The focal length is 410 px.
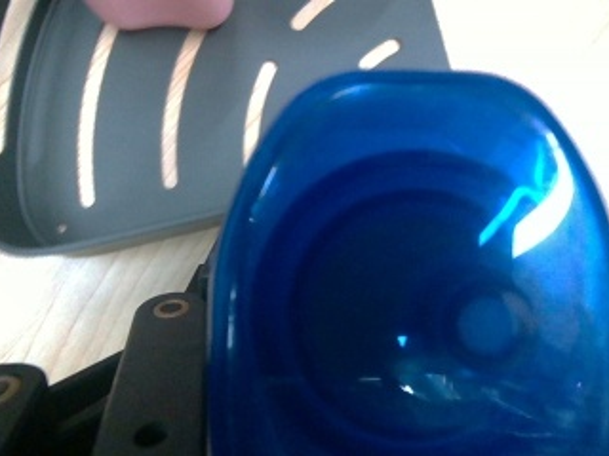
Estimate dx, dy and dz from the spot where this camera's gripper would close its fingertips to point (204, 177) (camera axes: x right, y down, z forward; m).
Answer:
(-0.058, -0.032, 0.089)

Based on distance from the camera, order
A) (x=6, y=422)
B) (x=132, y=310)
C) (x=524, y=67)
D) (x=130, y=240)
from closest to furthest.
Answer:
(x=6, y=422)
(x=130, y=240)
(x=132, y=310)
(x=524, y=67)

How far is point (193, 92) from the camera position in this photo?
0.204 metres

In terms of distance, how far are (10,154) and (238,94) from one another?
11.0 centimetres

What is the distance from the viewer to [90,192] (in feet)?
0.652

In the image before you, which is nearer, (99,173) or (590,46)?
(99,173)

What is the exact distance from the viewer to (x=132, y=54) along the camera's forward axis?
20.4cm

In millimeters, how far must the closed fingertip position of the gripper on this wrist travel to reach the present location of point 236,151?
110

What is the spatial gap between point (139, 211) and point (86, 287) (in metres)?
0.044

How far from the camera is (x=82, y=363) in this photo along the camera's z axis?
192 millimetres

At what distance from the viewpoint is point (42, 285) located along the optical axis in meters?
0.193

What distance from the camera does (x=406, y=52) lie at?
0.698ft

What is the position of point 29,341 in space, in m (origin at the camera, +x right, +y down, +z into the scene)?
(-0.128, 0.053, 0.191)

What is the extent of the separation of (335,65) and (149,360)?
183mm

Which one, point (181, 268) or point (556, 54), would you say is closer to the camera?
point (181, 268)

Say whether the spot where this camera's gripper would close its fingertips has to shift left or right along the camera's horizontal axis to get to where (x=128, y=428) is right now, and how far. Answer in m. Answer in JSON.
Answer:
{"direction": "left", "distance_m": 0.031}

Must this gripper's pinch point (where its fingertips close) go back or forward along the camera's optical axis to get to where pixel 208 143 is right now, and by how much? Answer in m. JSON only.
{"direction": "forward", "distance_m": 0.090}

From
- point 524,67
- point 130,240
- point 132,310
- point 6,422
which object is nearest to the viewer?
point 6,422

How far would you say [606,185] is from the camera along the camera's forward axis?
0.217 m

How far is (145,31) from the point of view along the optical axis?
205 millimetres

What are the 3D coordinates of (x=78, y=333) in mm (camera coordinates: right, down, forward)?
(-106, 50, 193)

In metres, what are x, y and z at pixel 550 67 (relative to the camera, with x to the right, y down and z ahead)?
(0.131, -0.086, 0.219)

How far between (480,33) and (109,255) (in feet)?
0.723

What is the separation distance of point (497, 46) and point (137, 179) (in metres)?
0.197

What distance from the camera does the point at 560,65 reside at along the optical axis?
21.9 centimetres

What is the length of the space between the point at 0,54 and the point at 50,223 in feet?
0.282

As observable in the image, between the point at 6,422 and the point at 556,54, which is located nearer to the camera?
the point at 6,422
